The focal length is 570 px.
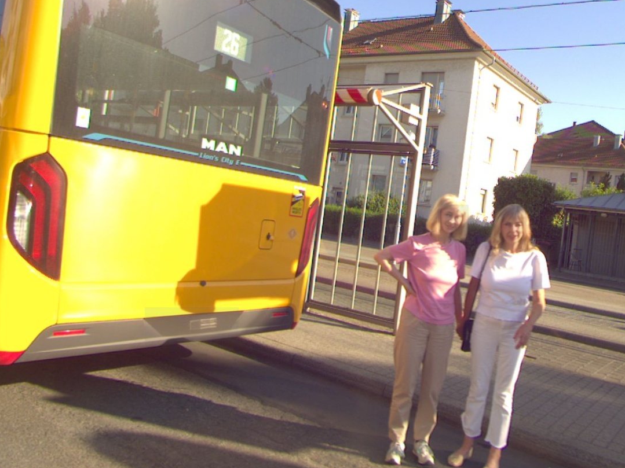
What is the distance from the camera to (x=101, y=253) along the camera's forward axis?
355 cm

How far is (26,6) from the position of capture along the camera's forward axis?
3.24m

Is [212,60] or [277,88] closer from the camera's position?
[212,60]

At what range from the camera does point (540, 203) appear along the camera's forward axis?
947 inches

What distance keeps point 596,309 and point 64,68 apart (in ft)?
36.5

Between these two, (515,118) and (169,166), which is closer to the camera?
(169,166)

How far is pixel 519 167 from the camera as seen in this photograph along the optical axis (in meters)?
35.2

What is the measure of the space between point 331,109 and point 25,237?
2.51 m

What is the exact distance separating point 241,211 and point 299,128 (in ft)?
2.72

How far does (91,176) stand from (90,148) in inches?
5.9

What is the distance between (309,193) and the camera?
4809mm

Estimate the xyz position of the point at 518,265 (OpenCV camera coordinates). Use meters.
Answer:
(1.27, 0.19, 3.39)

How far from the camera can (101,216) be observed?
11.6ft

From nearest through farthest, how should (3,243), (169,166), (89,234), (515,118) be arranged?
1. (3,243)
2. (89,234)
3. (169,166)
4. (515,118)

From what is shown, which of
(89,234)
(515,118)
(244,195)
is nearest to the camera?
(89,234)

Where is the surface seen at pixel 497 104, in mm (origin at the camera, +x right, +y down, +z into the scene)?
(10756, -7226, 31720)

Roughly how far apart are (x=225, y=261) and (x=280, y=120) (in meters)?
1.12

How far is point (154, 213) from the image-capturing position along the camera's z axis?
3.76 m

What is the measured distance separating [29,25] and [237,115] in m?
1.28

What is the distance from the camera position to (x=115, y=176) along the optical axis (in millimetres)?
3581

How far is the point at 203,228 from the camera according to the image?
4063 millimetres

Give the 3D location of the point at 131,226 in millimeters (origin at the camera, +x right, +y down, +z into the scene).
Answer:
(-1064, -49, 3672)
